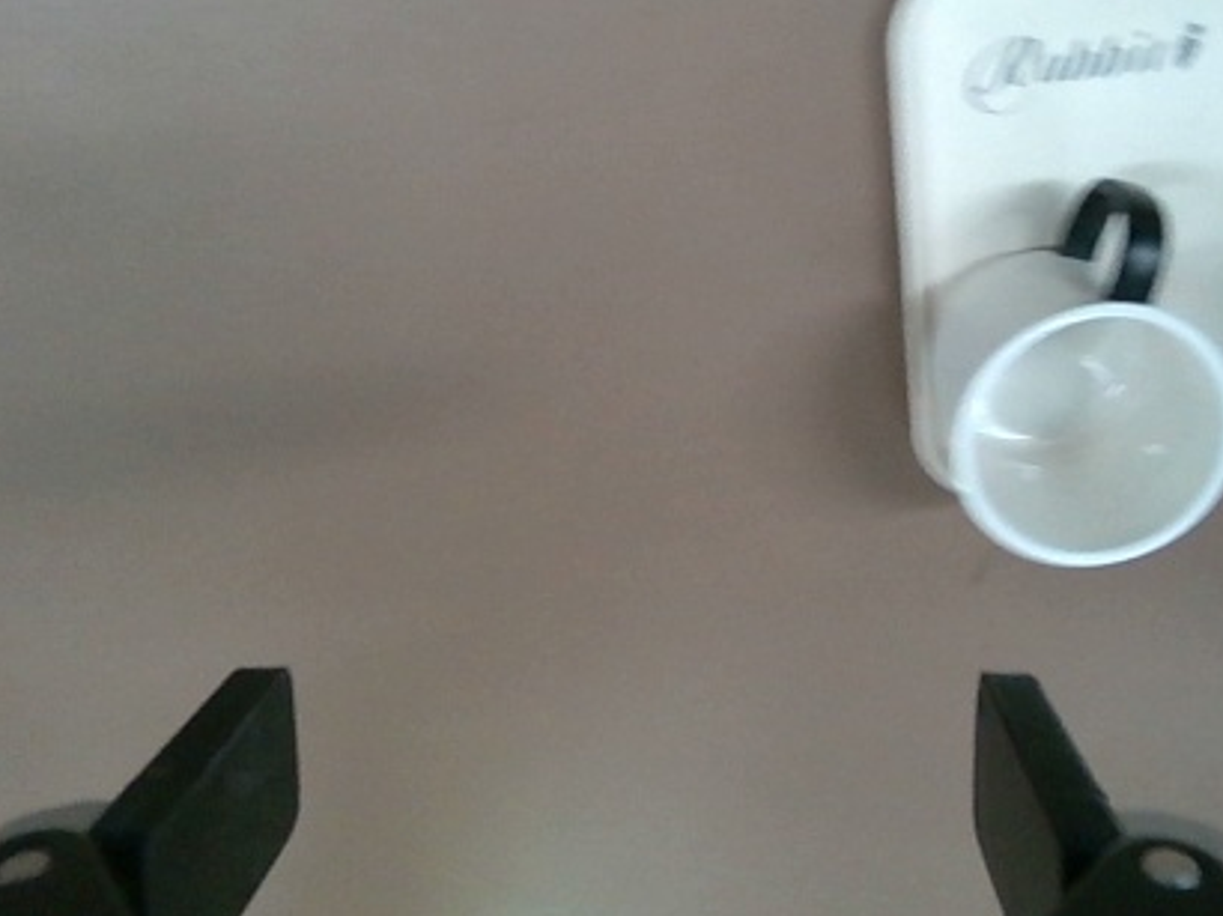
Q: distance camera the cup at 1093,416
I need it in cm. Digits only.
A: 47.0
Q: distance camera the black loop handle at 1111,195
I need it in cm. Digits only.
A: 39.8
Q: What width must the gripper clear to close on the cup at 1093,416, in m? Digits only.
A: 0.088
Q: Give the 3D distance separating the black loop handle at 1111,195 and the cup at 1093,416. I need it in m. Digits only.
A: 0.112
